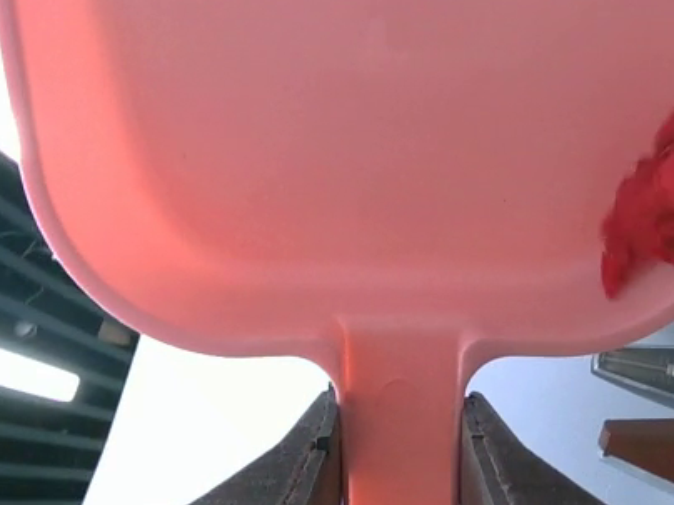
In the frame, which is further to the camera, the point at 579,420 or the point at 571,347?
the point at 579,420

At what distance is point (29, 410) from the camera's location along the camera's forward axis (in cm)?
303.4

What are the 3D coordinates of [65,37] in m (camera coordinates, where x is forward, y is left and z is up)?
(0.136, 0.051, 0.041)

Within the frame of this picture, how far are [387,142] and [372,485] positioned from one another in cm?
7.2

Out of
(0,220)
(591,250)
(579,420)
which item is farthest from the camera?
(0,220)

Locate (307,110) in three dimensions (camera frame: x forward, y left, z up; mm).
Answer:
(143, 6, 30)

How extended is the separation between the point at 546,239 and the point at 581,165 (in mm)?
17

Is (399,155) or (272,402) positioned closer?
(399,155)

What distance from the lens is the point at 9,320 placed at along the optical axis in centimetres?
301.0

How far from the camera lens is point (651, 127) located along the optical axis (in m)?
0.135

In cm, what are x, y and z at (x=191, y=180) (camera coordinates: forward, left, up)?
(14.7, 3.1, 1.5)

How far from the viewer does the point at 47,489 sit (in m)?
3.115

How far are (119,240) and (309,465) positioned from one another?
6.9 cm

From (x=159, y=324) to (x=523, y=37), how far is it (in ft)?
0.308

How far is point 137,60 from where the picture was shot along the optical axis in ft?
0.472

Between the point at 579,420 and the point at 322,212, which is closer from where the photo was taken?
the point at 322,212

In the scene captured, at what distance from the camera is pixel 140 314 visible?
13.1 cm

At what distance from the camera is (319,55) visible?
141 millimetres

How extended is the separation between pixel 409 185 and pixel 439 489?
6.5 cm

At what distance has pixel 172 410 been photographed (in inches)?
42.04

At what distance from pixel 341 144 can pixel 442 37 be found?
31 millimetres

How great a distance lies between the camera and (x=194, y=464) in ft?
3.340

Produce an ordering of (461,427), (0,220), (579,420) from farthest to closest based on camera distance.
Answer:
1. (0,220)
2. (579,420)
3. (461,427)
